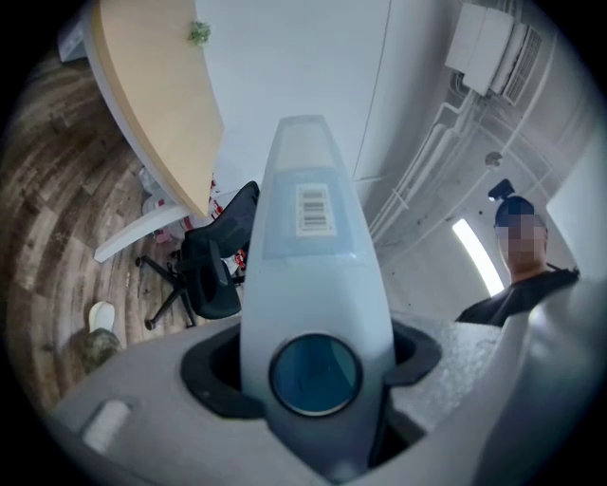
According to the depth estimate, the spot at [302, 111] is 42.2 inches from the camera.
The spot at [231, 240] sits 44.3 inches from the camera.
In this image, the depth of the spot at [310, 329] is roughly 2.6 inches.
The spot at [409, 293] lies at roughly 154.4 inches from the camera.
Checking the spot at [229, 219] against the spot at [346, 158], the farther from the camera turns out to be the spot at [346, 158].
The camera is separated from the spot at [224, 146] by 42.8 inches.
